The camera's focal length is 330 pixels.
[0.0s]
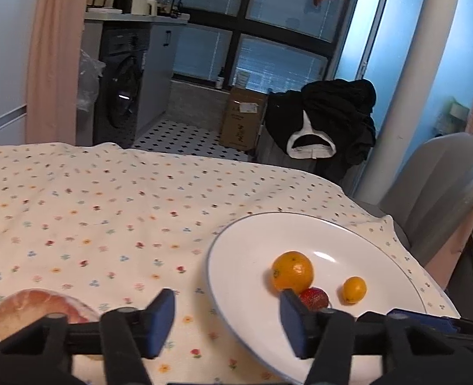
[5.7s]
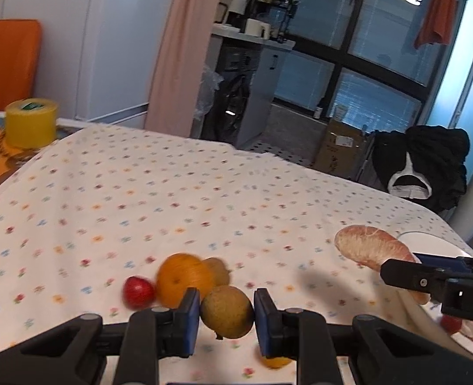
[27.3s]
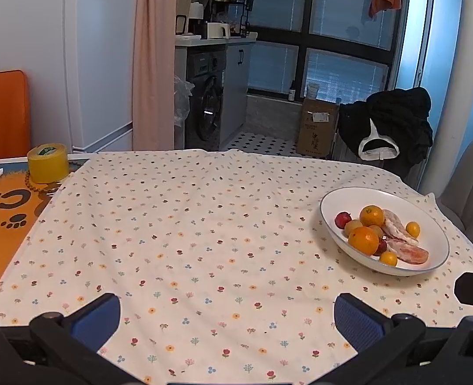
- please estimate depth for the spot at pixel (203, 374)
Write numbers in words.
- Ten inches
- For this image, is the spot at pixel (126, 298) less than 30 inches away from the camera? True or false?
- True
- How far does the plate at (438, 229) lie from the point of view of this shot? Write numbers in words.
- Seventeen inches
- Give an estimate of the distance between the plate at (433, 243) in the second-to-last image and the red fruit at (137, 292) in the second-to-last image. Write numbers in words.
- Fourteen inches
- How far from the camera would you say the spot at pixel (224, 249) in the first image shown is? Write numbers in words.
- Eleven inches
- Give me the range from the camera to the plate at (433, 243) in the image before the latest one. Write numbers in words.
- Fourteen inches
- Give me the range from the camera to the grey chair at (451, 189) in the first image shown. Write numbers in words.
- Thirty-six inches
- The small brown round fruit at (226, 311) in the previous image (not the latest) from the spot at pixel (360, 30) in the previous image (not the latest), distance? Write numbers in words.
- One hundred thirteen inches
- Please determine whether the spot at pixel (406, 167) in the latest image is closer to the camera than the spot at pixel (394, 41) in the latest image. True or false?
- True
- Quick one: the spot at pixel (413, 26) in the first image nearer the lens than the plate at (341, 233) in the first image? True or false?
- False
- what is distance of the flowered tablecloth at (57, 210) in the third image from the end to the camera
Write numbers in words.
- Twelve inches
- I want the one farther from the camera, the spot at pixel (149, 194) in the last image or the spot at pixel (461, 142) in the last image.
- The spot at pixel (461, 142) in the last image
